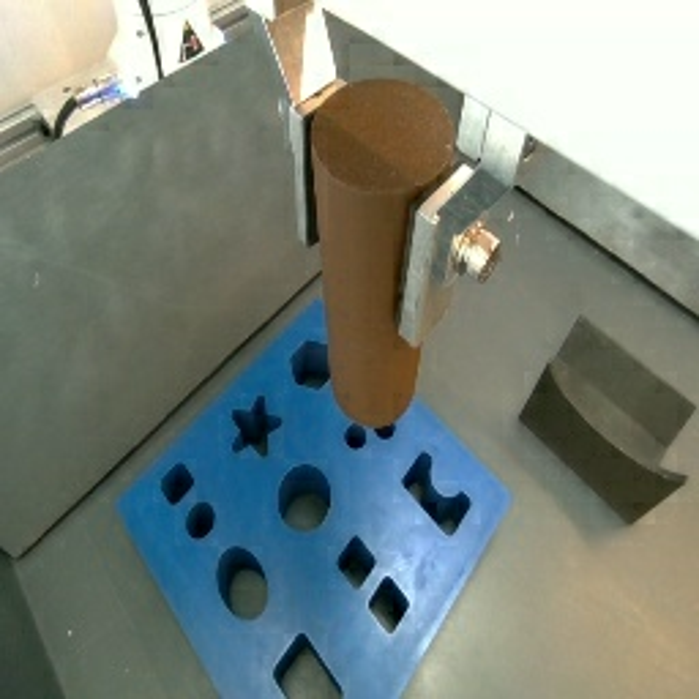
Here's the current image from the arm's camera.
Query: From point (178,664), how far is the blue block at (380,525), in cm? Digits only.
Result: 17.9
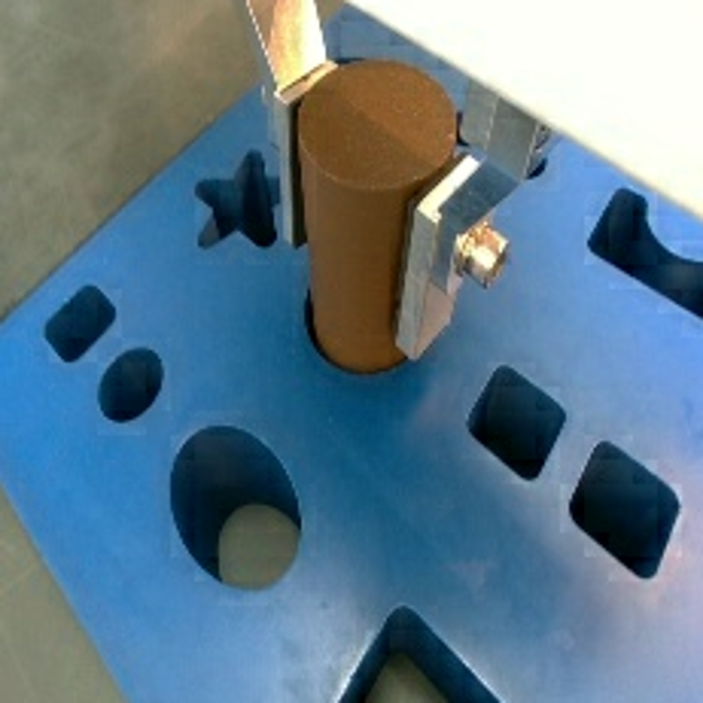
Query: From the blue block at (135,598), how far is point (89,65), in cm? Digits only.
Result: 21.5
